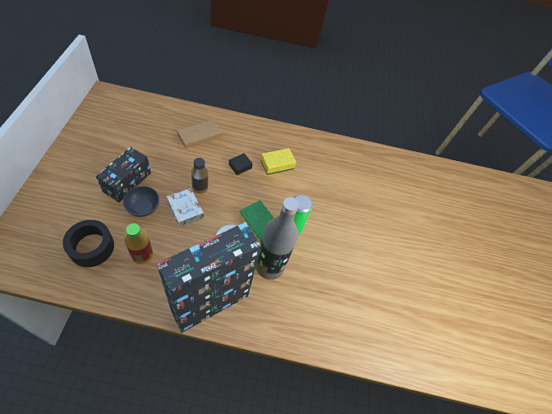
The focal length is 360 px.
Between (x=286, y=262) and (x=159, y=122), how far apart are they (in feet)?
2.12

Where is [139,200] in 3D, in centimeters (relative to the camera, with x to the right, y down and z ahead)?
(-38.3, -1.7, 99.6)

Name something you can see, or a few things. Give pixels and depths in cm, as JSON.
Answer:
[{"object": "sponge", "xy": [256, 218], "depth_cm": 99.7}, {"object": "box", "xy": [209, 275], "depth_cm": 64.1}, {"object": "bottle", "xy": [138, 244], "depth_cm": 82.5}]

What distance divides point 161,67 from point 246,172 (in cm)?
157.6

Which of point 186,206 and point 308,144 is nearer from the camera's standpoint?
point 186,206

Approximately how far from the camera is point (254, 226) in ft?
3.22

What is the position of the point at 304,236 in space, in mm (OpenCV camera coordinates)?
(78, 83, 1019)

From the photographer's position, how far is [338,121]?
226.8cm

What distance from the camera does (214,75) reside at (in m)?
2.34

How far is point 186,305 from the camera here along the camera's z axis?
696 millimetres

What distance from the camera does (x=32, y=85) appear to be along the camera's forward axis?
2061 mm

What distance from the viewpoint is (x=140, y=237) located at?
82.1 cm

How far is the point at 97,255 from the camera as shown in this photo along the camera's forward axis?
85.1 cm

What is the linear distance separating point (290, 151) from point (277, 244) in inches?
17.46

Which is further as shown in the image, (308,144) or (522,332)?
(308,144)

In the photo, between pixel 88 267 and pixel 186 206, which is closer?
pixel 88 267

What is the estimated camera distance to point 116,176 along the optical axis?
0.94 meters

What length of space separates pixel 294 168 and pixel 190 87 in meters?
1.40
